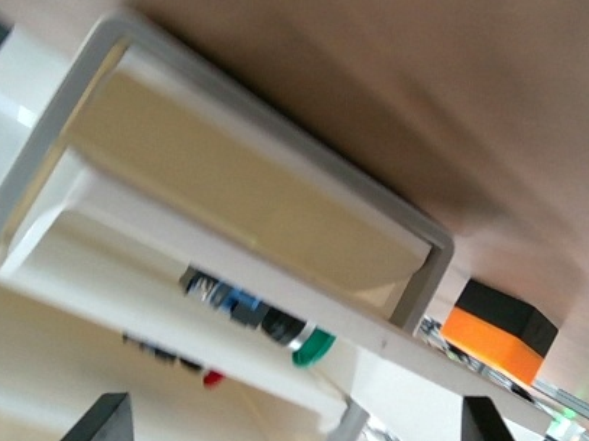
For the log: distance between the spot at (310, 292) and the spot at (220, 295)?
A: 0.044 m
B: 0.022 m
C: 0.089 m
C
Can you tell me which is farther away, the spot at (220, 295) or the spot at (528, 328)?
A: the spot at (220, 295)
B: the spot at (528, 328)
B
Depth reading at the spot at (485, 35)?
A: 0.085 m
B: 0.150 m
B
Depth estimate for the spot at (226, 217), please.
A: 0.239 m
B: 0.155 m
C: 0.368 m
C
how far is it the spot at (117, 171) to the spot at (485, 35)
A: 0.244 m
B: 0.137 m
A
